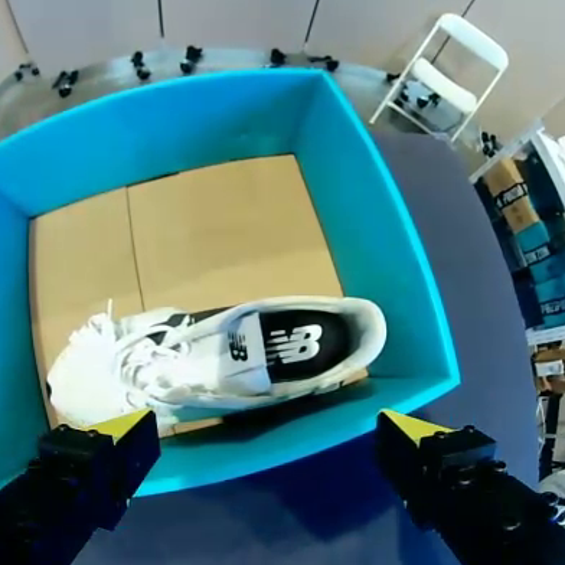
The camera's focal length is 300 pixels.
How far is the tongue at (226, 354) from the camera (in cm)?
19.4
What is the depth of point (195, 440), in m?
0.234
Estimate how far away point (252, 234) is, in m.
0.325
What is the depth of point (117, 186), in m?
0.310
